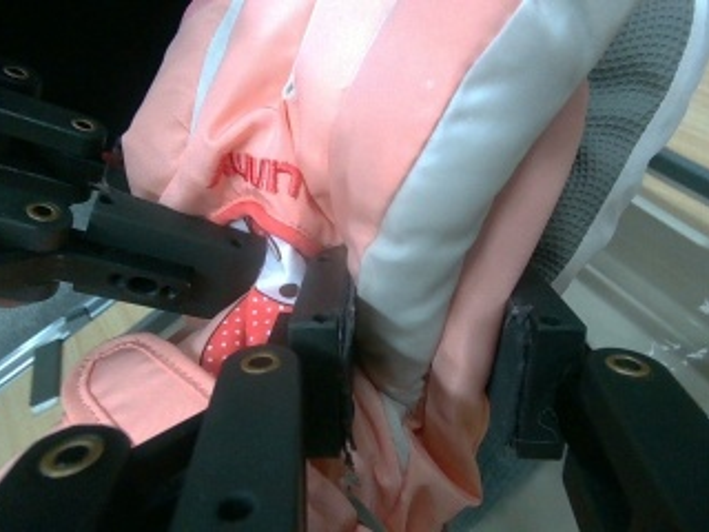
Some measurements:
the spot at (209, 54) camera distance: 99 millimeters
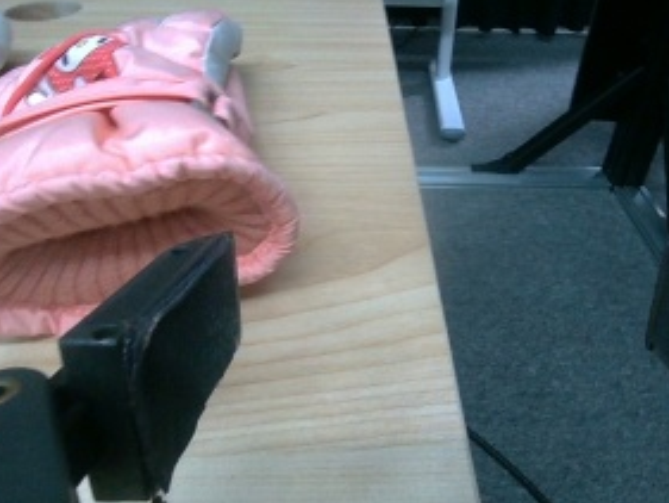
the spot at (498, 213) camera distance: 1135 millimeters
